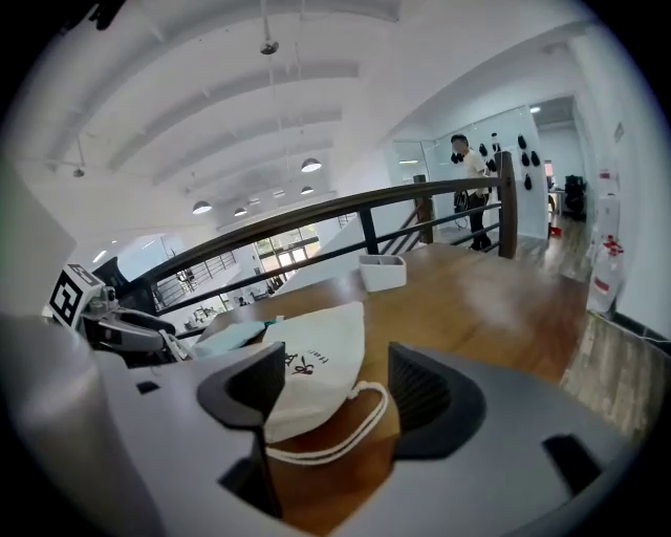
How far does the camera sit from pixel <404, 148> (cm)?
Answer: 319.9cm from the camera.
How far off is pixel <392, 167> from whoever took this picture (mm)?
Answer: Its depth is about 3088mm.
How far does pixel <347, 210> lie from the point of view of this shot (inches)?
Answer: Pixel <347, 210> sits about 27.3in away.
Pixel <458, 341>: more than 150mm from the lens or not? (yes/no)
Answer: yes
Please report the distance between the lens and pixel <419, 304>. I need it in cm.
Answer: Approximately 32.0cm.
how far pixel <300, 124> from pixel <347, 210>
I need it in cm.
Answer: That's roughly 436.0cm.
